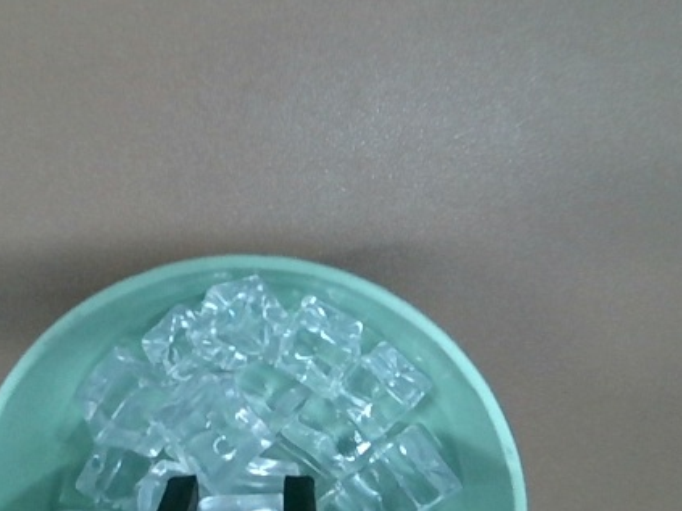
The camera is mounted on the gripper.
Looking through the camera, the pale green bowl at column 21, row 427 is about 15cm away.
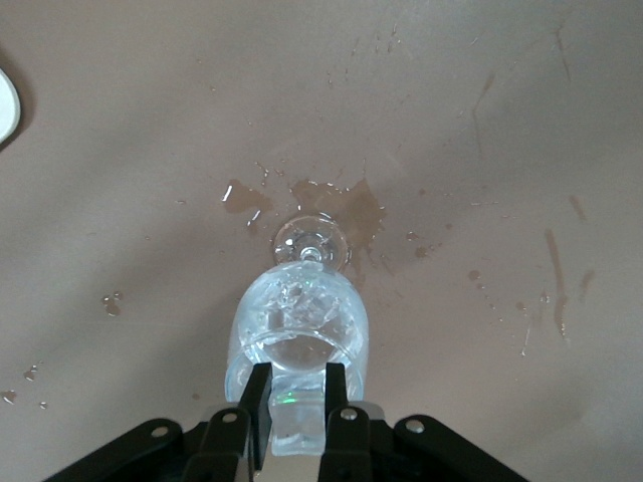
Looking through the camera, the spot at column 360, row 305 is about 20cm away.
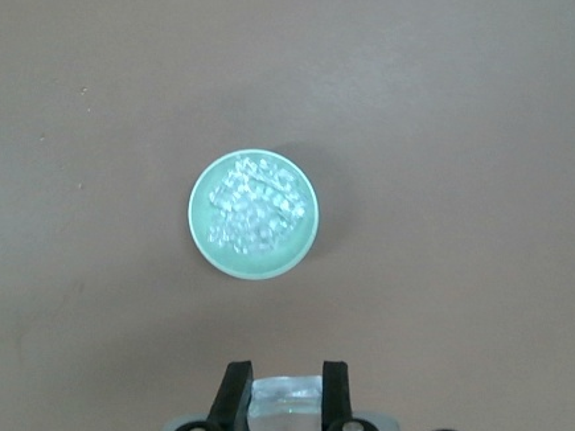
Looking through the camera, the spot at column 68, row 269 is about 60cm away.
